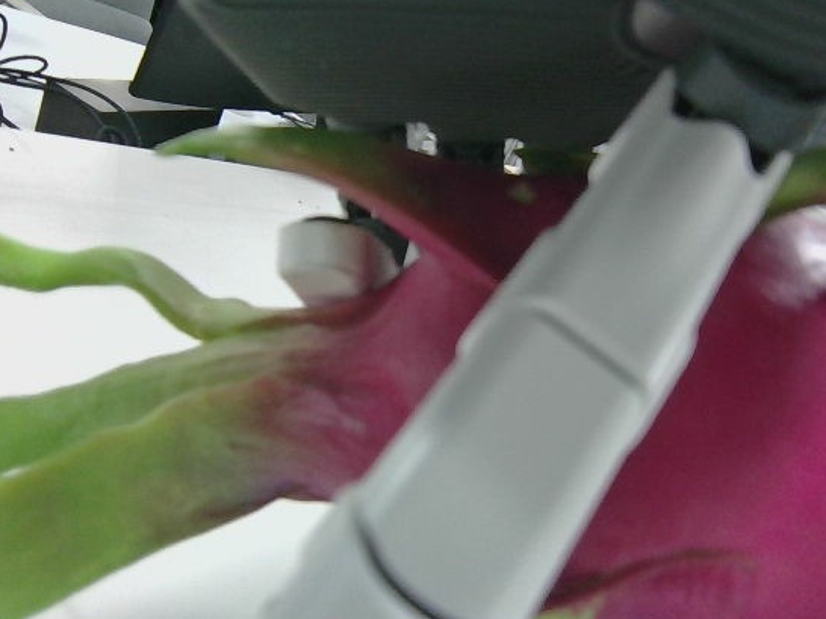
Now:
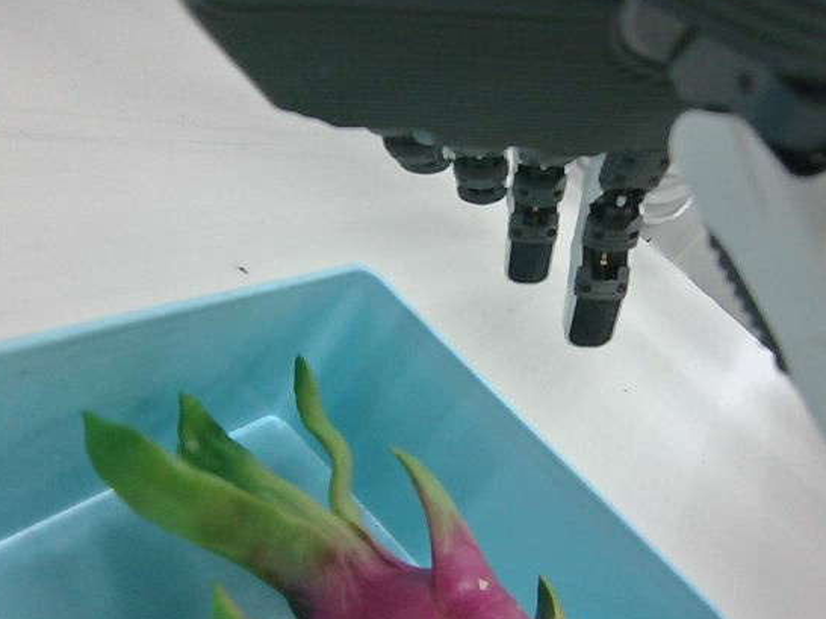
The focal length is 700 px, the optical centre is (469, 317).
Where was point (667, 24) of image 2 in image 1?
on the gripper
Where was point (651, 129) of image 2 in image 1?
on the gripper
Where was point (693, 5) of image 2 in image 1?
on the gripper
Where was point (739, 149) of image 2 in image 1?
moved
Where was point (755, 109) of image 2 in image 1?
on the gripper
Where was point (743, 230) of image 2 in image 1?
moved
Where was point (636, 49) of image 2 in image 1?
on the gripper
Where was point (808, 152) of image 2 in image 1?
on the gripper
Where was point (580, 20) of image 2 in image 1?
on the gripper
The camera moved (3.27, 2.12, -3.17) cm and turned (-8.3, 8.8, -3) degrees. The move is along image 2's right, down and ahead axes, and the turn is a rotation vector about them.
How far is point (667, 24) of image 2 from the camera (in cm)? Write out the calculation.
Same point in image 1: it moves with the camera, so can't triangulate
Depth by eye ≈ 8.9 cm
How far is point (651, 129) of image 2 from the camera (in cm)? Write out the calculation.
Same point in image 1: it moves with the camera, so can't triangulate
Depth by eye ≈ 11.6 cm
